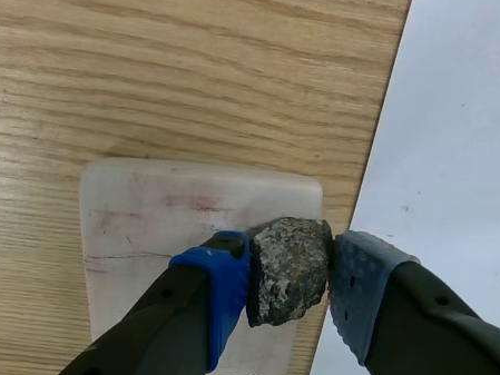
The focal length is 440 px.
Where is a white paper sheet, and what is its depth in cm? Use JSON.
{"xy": [478, 185], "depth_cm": 11.5}
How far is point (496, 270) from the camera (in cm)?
12.8
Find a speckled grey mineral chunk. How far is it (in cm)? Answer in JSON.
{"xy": [293, 249], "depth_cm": 12.3}
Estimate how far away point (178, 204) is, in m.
0.106
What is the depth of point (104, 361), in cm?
8.0
